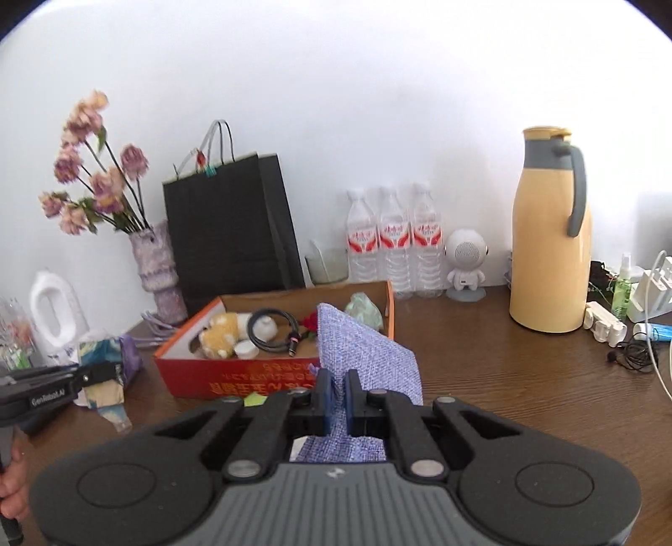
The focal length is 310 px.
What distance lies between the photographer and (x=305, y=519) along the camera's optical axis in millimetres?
42

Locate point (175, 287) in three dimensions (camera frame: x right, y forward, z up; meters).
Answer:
(-0.382, 0.669, 0.036)

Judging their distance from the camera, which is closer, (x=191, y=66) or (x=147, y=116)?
(x=191, y=66)

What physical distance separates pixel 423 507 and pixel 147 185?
87.7 cm

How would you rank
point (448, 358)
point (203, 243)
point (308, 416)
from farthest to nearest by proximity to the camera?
point (203, 243) > point (448, 358) > point (308, 416)

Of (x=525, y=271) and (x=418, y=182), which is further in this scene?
(x=418, y=182)

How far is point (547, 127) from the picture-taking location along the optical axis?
317mm

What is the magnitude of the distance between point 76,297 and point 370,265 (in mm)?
616

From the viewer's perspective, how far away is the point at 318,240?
65.6cm

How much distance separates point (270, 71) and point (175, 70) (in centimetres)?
27.0

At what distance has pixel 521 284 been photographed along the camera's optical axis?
0.436 meters

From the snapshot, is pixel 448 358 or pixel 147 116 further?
pixel 147 116

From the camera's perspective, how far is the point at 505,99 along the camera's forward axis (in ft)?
1.506

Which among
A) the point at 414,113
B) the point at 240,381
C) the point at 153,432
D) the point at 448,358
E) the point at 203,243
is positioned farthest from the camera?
the point at 203,243

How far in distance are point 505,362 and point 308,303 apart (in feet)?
1.117

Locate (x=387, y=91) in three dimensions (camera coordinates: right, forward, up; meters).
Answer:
(0.097, 0.505, 0.413)

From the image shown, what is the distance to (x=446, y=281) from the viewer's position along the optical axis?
1.993 ft

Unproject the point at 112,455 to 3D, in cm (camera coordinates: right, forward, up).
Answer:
(-5.0, 5.0, -3.4)

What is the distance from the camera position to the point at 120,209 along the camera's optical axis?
1.735 feet

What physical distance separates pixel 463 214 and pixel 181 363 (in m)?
0.565

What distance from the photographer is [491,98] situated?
0.466 m

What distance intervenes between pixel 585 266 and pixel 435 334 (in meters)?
0.268

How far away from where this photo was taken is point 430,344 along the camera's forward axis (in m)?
0.452
